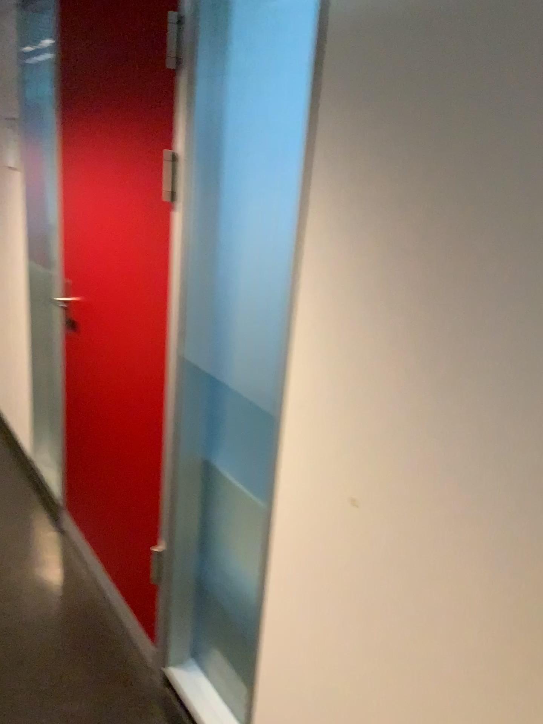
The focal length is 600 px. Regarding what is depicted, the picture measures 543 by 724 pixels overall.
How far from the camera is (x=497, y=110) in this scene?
777 millimetres

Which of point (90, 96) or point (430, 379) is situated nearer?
point (430, 379)

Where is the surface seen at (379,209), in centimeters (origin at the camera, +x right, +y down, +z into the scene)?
(17, -23, 96)

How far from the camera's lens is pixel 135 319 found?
1756 millimetres

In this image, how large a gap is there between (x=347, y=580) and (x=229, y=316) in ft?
2.34

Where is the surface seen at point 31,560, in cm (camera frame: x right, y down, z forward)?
(-97, 83, 243)

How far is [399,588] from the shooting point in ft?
3.31

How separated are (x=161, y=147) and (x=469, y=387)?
1.15 metres

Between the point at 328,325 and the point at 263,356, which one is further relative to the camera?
the point at 263,356

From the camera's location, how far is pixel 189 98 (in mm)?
1492

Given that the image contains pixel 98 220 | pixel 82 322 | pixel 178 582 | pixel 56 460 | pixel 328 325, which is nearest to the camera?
pixel 328 325

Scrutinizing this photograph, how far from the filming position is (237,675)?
163cm

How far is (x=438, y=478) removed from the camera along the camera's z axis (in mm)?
910

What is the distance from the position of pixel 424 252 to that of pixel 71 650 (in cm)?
182

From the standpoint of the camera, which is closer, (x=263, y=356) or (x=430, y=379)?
(x=430, y=379)

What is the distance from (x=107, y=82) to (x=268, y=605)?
5.14ft

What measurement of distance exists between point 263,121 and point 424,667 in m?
1.09

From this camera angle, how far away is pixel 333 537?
1127 mm

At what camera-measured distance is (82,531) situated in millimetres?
2436

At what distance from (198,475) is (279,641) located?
563mm

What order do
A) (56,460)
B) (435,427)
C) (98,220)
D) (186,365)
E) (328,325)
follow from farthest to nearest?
1. (56,460)
2. (98,220)
3. (186,365)
4. (328,325)
5. (435,427)

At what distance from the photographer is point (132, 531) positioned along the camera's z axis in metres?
1.96

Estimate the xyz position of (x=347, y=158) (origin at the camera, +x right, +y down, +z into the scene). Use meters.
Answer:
(0.13, -0.32, 0.99)
